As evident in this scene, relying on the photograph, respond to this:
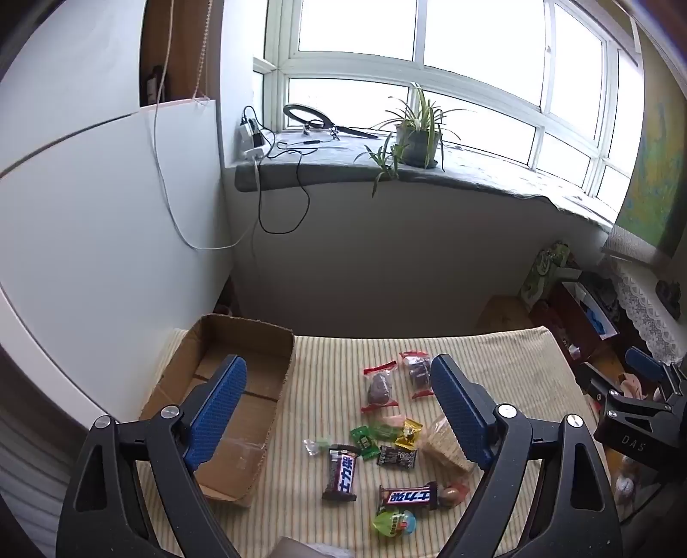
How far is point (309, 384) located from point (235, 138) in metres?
0.694

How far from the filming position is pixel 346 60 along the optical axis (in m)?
0.915

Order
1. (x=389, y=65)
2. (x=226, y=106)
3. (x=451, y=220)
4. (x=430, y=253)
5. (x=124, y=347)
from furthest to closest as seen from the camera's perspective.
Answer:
(x=389, y=65)
(x=430, y=253)
(x=451, y=220)
(x=226, y=106)
(x=124, y=347)

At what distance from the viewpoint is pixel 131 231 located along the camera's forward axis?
0.306m

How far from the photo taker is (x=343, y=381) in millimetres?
388

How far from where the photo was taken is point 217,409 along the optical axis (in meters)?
0.084

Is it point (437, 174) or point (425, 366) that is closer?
point (425, 366)

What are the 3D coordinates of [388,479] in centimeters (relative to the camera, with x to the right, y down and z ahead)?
(6.6, 25.0, 27.1)

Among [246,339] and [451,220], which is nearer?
[246,339]

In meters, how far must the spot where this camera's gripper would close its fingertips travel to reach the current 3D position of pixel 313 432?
0.254

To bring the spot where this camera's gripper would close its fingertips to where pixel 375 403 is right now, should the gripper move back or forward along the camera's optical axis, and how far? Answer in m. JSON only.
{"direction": "forward", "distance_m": 0.206}

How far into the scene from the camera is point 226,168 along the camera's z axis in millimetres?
616

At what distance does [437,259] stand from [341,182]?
0.392 metres

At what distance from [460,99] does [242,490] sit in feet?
5.562

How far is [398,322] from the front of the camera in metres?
0.993

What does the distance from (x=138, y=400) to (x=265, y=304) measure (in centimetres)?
62.9

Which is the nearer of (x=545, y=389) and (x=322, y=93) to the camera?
(x=545, y=389)

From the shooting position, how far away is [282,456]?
29.0 cm

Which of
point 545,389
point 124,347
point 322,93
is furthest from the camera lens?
point 322,93

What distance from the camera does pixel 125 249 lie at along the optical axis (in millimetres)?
296

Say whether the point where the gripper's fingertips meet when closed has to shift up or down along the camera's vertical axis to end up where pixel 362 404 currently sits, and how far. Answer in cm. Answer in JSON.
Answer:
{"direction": "down", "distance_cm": 13.9}

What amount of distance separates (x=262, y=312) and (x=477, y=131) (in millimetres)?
1474

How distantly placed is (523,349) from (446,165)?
25.23 inches

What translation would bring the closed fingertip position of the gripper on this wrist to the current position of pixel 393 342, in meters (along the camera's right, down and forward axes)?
(0.098, 0.064, 0.321)

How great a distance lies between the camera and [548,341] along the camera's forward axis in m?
0.443

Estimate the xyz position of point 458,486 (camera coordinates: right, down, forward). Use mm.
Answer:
(160, 267, 248)

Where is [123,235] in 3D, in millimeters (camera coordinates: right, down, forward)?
(-315, -75, 289)
